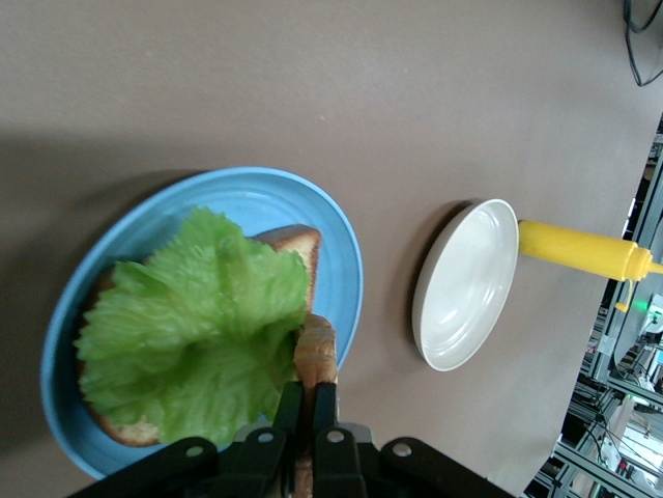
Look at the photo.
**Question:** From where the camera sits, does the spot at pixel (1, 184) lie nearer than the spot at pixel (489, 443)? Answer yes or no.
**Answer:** Yes.

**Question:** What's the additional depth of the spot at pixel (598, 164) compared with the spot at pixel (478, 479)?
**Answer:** About 63.6 cm.

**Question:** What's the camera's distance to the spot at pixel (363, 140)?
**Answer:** About 30.2 cm.

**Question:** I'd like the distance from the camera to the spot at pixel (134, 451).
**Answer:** About 22.3 cm.

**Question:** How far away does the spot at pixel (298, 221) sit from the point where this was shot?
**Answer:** About 27.0 cm.

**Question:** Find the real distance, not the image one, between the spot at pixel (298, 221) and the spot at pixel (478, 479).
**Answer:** About 19.9 cm.

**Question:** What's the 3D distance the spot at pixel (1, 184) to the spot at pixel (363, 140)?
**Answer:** About 21.7 cm.

